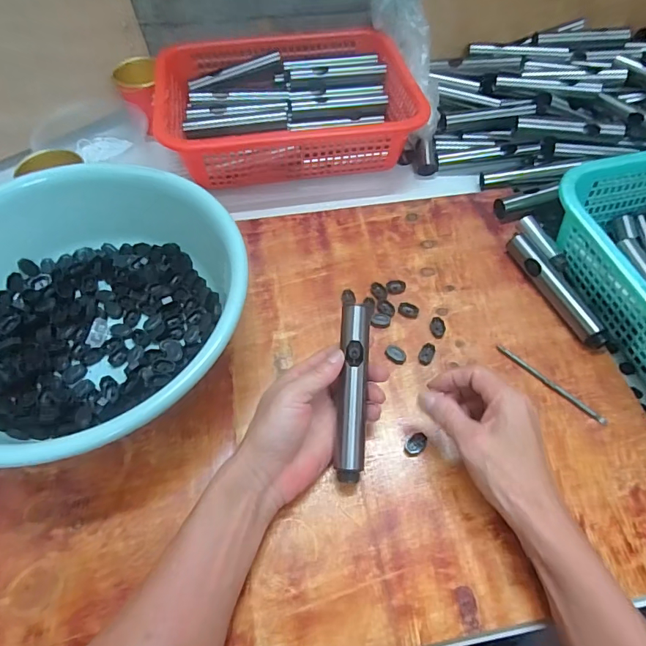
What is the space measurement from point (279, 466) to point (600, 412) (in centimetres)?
31.1

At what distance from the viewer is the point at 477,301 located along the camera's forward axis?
487mm

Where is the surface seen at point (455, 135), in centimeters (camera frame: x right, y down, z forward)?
(19.7, -27.7, 64.6)

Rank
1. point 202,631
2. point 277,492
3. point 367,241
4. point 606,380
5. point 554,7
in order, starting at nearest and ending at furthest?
point 202,631 → point 277,492 → point 606,380 → point 367,241 → point 554,7

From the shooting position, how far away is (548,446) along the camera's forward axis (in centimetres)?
40.0

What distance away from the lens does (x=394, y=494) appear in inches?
14.93

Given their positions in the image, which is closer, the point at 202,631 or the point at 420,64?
the point at 202,631

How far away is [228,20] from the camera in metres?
0.62

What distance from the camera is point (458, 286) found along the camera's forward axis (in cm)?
49.8

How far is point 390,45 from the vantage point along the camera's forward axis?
637mm

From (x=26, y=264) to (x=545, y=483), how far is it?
0.54 metres

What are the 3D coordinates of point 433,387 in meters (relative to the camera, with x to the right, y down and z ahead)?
(0.102, 0.059, 0.400)

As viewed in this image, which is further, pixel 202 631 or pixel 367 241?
pixel 367 241

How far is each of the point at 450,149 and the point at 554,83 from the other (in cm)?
16.3

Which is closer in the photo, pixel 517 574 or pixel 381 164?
pixel 517 574

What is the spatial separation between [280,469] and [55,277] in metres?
0.33

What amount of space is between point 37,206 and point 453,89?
57.8 centimetres

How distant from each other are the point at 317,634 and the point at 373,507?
10.1 cm

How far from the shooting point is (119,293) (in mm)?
471

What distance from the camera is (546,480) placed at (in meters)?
0.33

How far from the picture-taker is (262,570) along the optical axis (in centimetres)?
34.7

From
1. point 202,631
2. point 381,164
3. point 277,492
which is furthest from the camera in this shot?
point 381,164

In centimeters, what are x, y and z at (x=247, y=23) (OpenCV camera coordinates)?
(-10.8, -42.5, 62.0)
